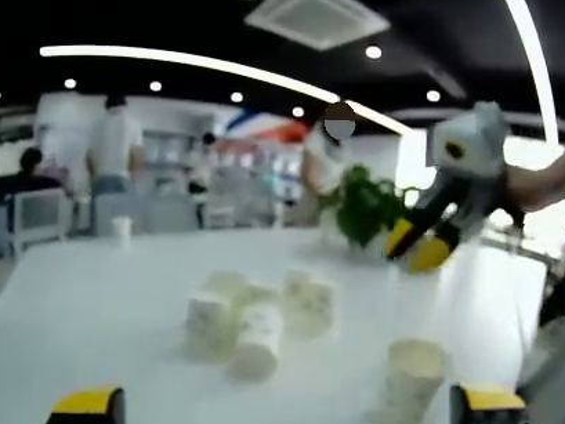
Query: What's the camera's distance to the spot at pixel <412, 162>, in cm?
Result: Roughly 527.7 cm.
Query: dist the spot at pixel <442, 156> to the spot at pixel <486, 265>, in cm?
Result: Roughly 114.7 cm.
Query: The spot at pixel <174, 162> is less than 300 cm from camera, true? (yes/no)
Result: No.
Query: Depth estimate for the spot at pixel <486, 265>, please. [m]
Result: Roughly 1.098 m.
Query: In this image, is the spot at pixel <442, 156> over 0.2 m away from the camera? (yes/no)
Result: Yes.
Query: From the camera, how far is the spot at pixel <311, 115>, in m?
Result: Roughly 5.963 m.
